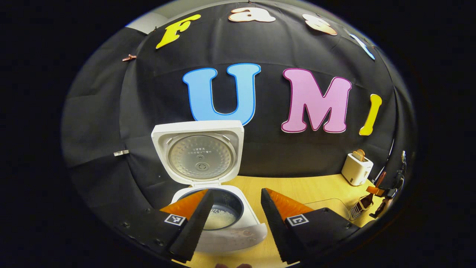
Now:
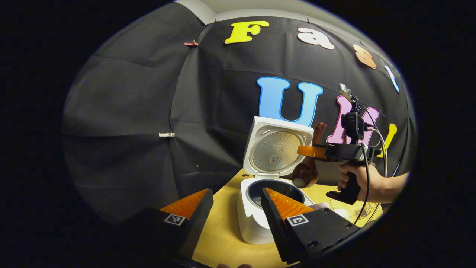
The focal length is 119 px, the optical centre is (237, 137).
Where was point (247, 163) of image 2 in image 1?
[173, 174]
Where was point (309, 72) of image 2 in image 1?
[241, 51]
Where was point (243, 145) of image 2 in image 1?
hidden
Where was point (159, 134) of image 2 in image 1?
[114, 154]
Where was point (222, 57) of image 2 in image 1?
[153, 63]
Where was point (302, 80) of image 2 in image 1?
[232, 63]
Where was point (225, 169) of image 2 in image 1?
hidden
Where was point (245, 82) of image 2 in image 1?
[174, 82]
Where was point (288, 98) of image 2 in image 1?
[220, 88]
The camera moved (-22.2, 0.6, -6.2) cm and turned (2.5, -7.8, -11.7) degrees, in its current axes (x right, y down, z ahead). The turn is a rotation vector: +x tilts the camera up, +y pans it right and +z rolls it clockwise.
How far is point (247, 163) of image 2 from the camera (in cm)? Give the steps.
In image 1: (173, 174)
Lens distortion: too large to triangulate
Depth ≈ 41.2 cm
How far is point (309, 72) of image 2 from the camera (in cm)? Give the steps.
In image 1: (241, 51)
Lens distortion: too large to triangulate
Depth ≈ 43.2 cm
